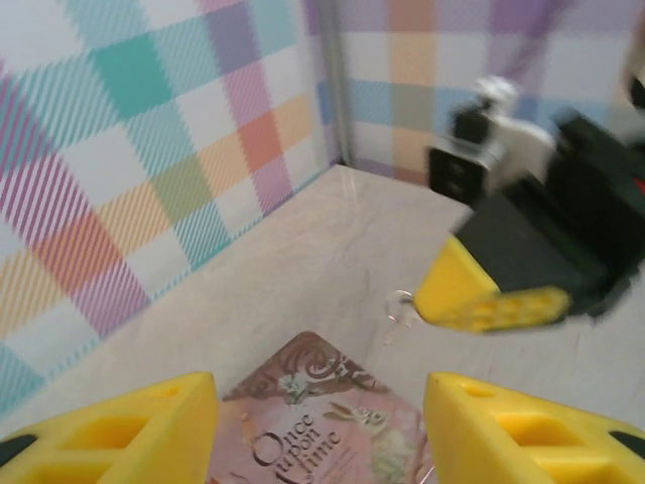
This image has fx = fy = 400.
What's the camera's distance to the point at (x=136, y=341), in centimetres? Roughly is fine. 56 cm.
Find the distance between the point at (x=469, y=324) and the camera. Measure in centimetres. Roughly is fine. 19 cm.
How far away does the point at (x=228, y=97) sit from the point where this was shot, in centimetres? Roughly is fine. 64 cm.
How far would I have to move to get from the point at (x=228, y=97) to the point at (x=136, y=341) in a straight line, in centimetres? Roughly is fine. 40 cm.
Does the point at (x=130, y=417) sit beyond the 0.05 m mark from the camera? Yes.
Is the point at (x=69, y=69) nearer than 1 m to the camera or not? Yes.
